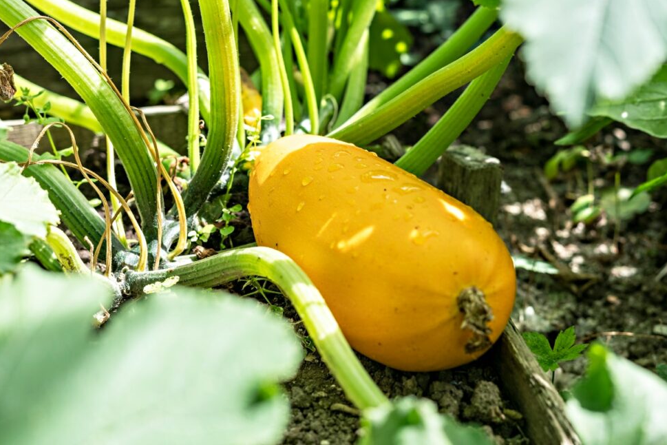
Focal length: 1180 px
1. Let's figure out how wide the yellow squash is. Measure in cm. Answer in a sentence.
The real width of the yellow squash is roughly 10.9 centimetres.
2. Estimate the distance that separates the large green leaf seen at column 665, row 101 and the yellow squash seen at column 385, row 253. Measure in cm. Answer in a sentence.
The large green leaf seen at column 665, row 101 and the yellow squash seen at column 385, row 253 are 25.7 centimetres apart.
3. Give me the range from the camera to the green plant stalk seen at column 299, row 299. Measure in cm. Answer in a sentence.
The z-distance from the camera to the green plant stalk seen at column 299, row 299 is 71.3 centimetres.
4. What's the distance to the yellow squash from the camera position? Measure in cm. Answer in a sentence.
The distance from the camera to the yellow squash is 78.7 centimetres.
